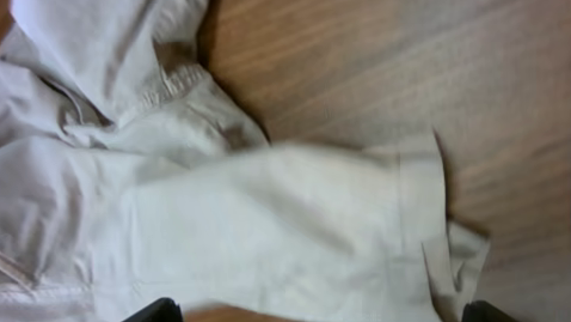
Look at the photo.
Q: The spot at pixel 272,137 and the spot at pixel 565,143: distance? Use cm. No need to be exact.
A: 20 centimetres
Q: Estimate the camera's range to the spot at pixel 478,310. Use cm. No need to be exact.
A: 8 centimetres
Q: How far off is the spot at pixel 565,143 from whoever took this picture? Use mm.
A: 217 millimetres
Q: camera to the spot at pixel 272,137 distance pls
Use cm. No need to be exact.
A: 31 centimetres
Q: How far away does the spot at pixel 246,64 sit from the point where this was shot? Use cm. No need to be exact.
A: 31 centimetres
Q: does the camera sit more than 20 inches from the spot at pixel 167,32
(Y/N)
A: N
